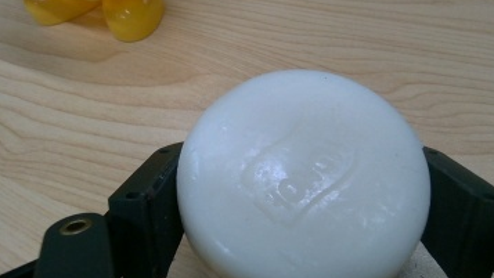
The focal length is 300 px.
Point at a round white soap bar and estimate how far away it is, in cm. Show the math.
Position in the image: (303, 179)
Opposite edges: (179, 192), (429, 192)
Size in pixels = 429 - 179 = 250 px
True size ~ 6.3 cm
Depth = focal length * true size / size in pixels = 300 * 6.3 / 250 = 7.6 cm
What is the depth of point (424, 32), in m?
0.160
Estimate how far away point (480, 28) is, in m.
0.159
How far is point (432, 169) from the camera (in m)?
0.082
